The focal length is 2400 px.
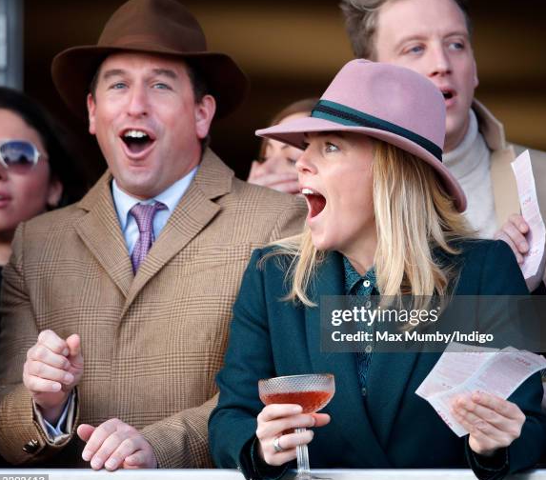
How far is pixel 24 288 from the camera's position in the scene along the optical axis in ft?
23.9

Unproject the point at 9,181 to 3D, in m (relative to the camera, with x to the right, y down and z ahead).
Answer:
(-0.93, -0.21, 8.47)

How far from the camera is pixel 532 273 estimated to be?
20.3 ft

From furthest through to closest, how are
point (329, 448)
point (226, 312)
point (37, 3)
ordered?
point (37, 3) > point (226, 312) > point (329, 448)

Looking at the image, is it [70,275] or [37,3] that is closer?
[70,275]

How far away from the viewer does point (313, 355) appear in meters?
5.85

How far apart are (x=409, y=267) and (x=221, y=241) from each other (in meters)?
1.35

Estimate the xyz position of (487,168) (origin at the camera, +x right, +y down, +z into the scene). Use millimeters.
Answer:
(713, -239, 7990)

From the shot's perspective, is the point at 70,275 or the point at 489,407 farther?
the point at 70,275

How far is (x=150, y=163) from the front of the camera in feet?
24.2

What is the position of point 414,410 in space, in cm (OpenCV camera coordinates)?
(33, 40, 568)

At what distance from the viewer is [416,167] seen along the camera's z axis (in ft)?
20.0

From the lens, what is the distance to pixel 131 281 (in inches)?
277

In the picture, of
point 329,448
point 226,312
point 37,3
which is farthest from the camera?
point 37,3

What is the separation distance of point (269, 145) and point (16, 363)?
2867 mm

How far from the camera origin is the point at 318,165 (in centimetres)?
601

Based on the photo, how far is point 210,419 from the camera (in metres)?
5.93

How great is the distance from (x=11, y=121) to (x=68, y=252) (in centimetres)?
158

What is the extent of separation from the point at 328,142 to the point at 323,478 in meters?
1.23

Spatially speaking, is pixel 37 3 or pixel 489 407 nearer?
pixel 489 407

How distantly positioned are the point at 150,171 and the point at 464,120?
1113mm

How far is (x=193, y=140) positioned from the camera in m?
7.64

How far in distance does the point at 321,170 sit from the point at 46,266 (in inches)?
59.7
